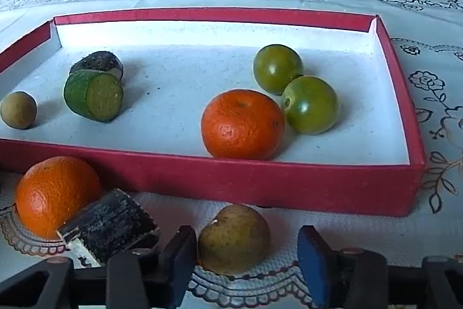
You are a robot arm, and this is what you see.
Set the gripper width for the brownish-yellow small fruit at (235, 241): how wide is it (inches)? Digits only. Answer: 1.1
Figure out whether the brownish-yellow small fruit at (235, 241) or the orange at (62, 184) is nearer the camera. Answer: brownish-yellow small fruit
